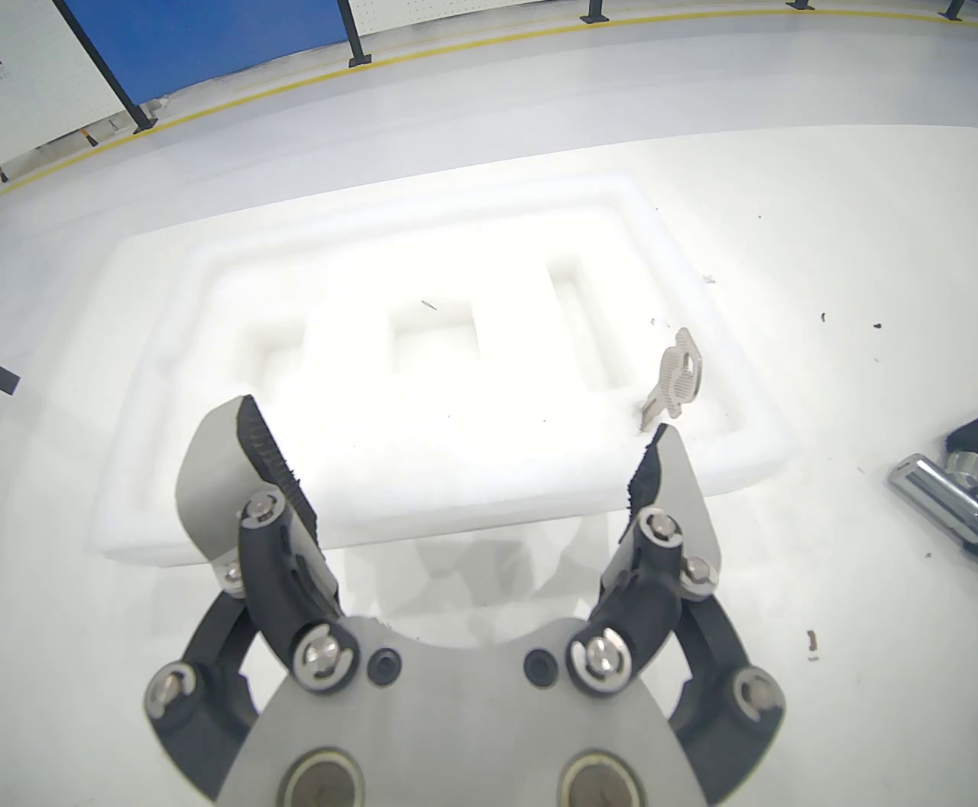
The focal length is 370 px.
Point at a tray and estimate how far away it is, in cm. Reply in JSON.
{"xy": [428, 490], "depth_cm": 14.9}
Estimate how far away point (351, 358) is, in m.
0.193
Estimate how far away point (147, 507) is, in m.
0.155
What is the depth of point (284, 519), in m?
0.083
